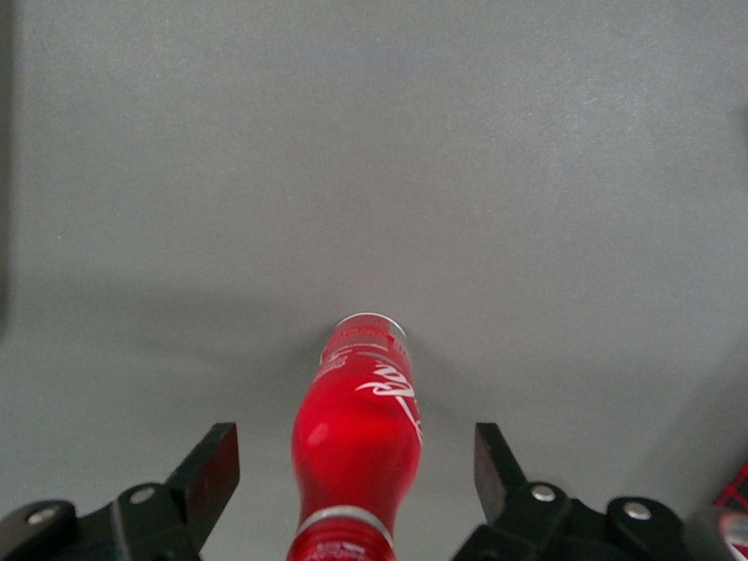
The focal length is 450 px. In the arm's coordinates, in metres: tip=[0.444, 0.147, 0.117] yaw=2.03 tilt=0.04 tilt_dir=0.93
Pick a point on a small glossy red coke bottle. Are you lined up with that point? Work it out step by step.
Small glossy red coke bottle: pixel (358, 426)
Going straight down, the gripper lands at: (351, 435)
Offset right in the picture ~ 0.003 m
Offset up in the picture ~ 0.001 m
Picture right, in the arm's axes = (cos(yaw), sin(yaw)) = (cos(2.03), sin(2.03)) = (-0.443, 0.896)
Picture up, in the arm's axes = (-sin(yaw), cos(yaw)) = (-0.896, -0.443)
Move = offset right * picture right + offset up * picture up = 0.003 * (-0.443, 0.896) + 0.001 * (-0.896, -0.443) = (-0.002, 0.002) m
New position = tip + move = (0.444, 0.147) + (-0.002, 0.002) = (0.442, 0.149) m
Distance to move = sqrt((-0.002)**2 + 0.002**2) = 0.003 m
Lined up (within 0.02 m)? 0.003 < 0.02, so yes
